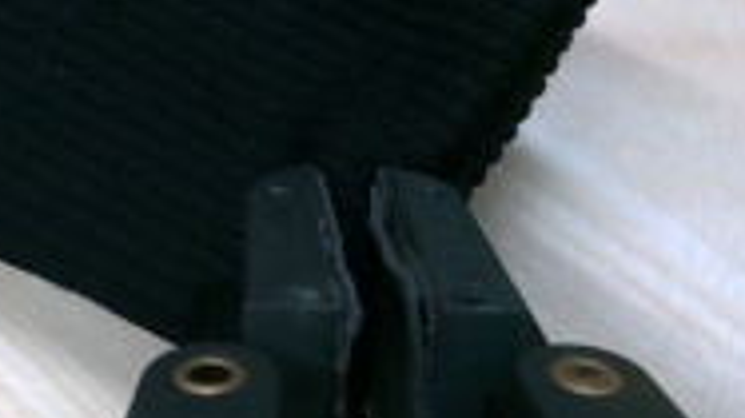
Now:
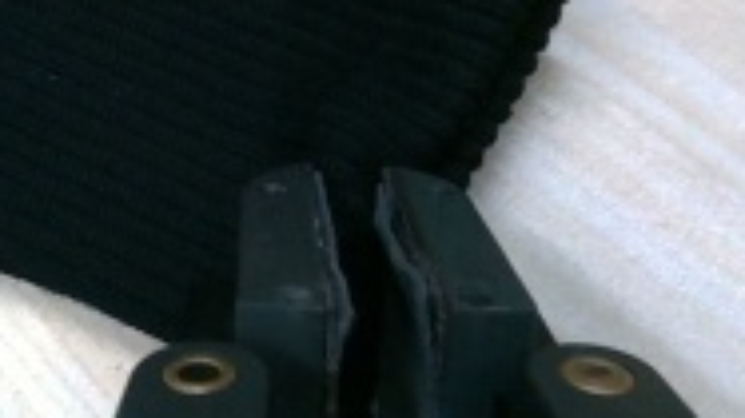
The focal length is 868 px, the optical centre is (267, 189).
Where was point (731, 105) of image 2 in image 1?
[700, 258]
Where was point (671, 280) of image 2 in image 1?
out of view
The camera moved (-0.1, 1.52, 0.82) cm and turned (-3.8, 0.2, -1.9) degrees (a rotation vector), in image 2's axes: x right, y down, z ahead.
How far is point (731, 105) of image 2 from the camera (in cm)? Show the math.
Same point in image 1: (700, 258)
Lens distortion: small
With the camera's turn undone = (700, 258) rotated by (3.8, -0.2, 1.9) degrees = (693, 214)
Shift in y = 214 - 105 = 109 px
Pixels from centre = 214 - 189 = 25 px
Depth = (focal length * move down - pixels from centre * move ahead) / shift = (868 * 1.52 - 25 * 0.82) / 109 = (1319.36 - 20.5) / 109 = 1298.86 / 109 = 11.9 cm
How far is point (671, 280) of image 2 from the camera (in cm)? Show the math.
Same point in image 1: out of view, so can't triangulate
Estimated depth ~ 11.2 cm
